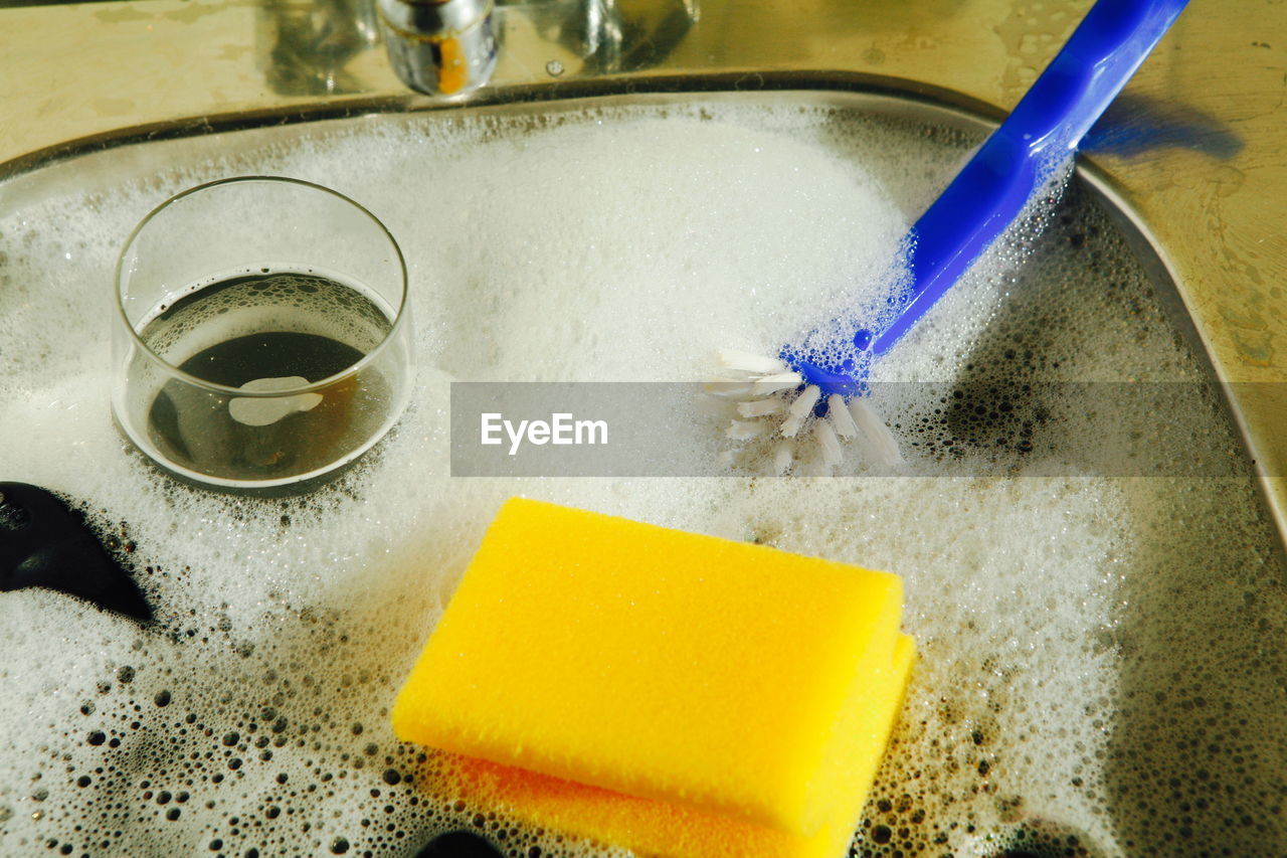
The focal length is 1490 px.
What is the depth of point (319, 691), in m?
0.401
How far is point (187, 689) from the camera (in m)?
0.400
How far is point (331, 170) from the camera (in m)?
0.467
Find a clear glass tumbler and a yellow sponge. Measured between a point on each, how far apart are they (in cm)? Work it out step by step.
Clear glass tumbler: pixel (258, 334), depth ≈ 42.4 cm
Yellow sponge: pixel (663, 680), depth ≈ 34.8 cm
Gap in the image plane ≈ 14.3 cm
Depth gap = 42.4 - 34.8 = 7.6 cm
Straight-line distance = sqrt(gap in the image plane^2 + depth gap^2) = sqrt(14.3^2 + 7.6^2) = 16.2 cm
